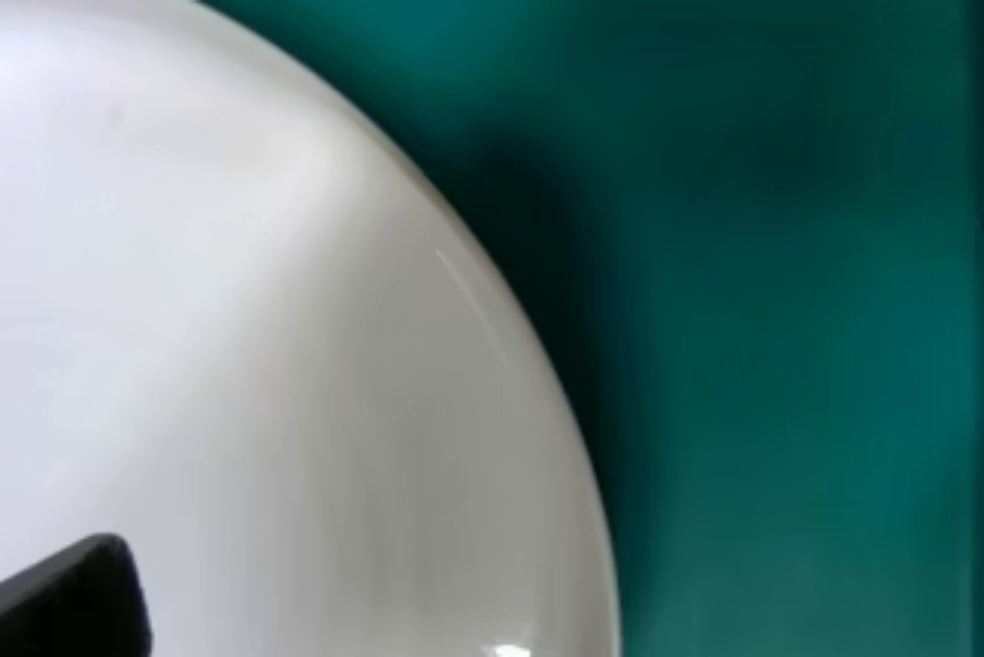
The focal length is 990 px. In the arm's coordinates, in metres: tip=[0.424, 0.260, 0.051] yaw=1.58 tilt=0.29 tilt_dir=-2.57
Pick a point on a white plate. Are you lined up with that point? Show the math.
White plate: at (77, 295)
Going straight down, the gripper lands at: (666, 399)
Gap right in the picture ≈ -0.096 m
Gap up in the picture ≈ 0.013 m
Picture right, in the arm's axes = (cos(yaw), sin(yaw)) = (cos(1.58), sin(1.58)) = (-0.009, 1.000)
Picture up, in the arm's axes = (-sin(yaw), cos(yaw)) = (-1.000, -0.009)
Move = gap right × picture right + gap up × picture up = -0.096 × (-0.009, 1.000) + 0.013 × (-1.000, -0.009) = (-0.012, -0.096) m
Target = tip + move = (0.424, 0.260) + (-0.012, -0.096) = (0.412, 0.164) m
Length of the move = √((-0.012)² + (-0.096)²) = 0.097 m
Lined up (within 0.02 m)? 0.097 ≥ 0.02, so no
